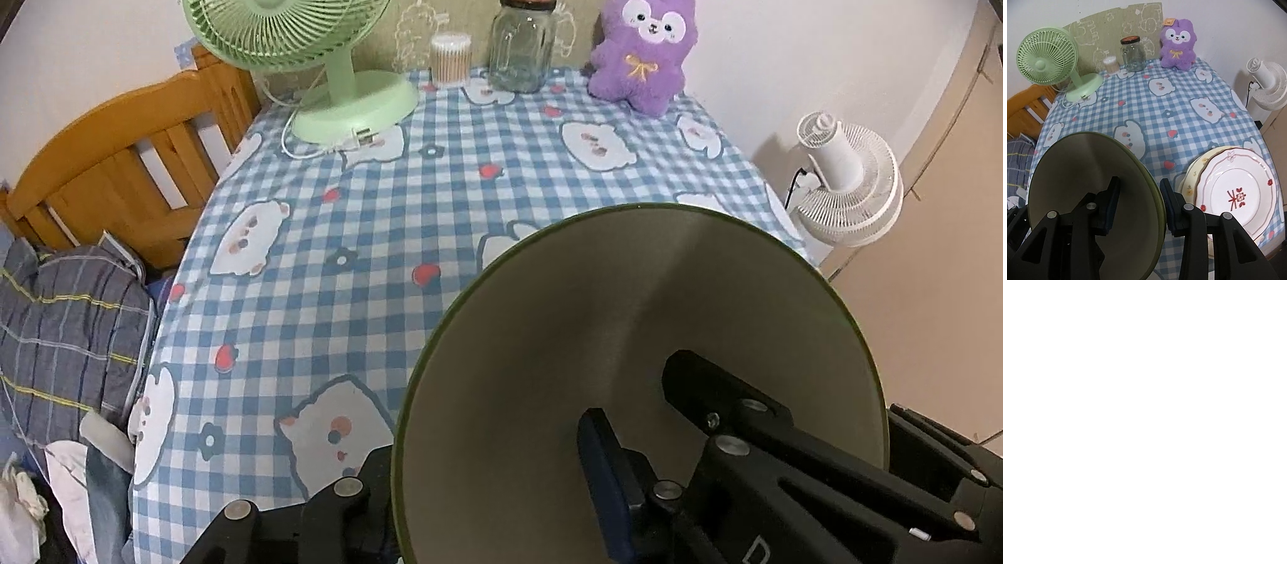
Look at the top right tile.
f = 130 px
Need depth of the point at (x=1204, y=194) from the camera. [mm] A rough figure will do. 189 mm
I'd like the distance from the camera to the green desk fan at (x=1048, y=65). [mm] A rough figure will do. 252 mm
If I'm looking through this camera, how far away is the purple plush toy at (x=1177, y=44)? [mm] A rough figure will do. 378 mm
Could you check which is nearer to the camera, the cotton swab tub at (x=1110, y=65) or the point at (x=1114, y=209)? the point at (x=1114, y=209)
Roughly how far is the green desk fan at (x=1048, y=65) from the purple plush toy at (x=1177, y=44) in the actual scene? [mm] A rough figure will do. 424 mm
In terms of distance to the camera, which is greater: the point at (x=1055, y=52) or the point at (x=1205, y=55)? the point at (x=1205, y=55)
